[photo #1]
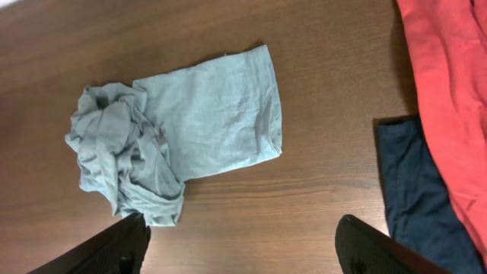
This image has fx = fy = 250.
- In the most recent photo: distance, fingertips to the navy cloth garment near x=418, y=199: 32.3 cm
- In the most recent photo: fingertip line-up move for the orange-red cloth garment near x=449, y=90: right: 23.7 cm, up: 0.2 cm
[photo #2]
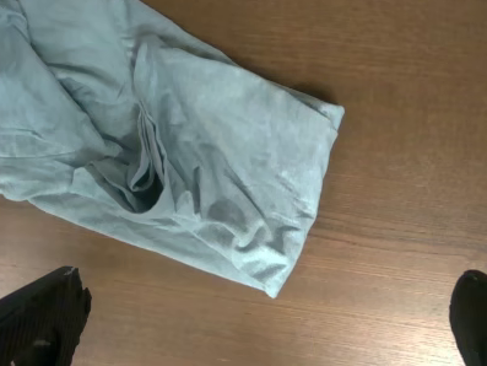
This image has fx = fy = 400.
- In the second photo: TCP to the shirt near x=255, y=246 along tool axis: 22.3 cm
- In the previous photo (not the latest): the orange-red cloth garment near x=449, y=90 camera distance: 28.0 cm
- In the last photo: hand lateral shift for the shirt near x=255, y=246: left: 1.2 cm
